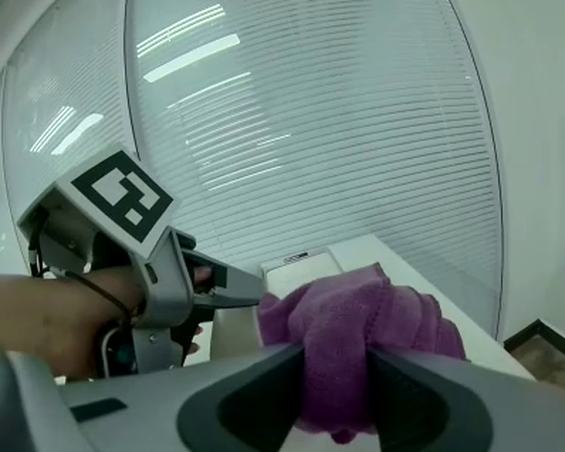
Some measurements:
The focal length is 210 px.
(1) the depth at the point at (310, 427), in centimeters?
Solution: 8.5 cm.
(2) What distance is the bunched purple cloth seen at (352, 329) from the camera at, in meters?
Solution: 0.092 m.
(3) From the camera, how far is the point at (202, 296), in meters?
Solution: 0.162 m.
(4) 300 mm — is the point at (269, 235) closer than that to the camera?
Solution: No.
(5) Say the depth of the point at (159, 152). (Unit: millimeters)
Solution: 635 mm.
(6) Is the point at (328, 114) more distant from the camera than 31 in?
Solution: No.
